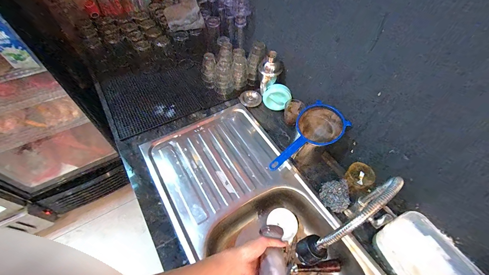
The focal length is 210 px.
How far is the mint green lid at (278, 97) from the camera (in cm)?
78.7
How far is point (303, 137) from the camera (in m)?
0.592
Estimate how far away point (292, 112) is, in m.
0.744
